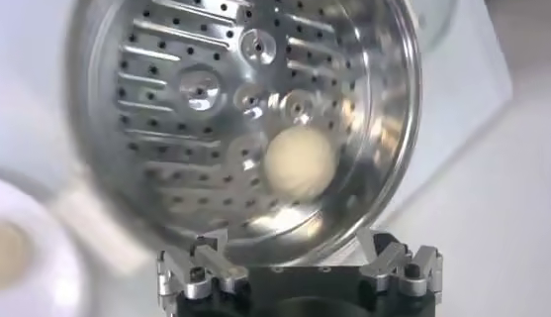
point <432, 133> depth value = 61.4 centimeters
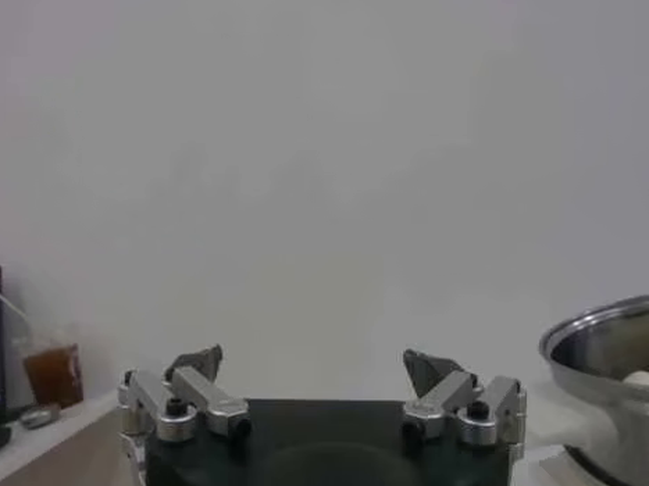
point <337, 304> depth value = 69.5 centimeters
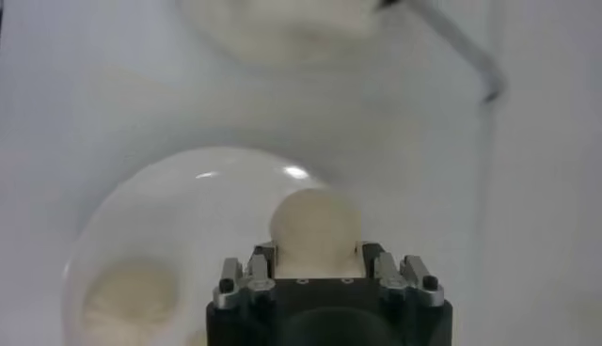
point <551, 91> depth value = 49.4 centimeters
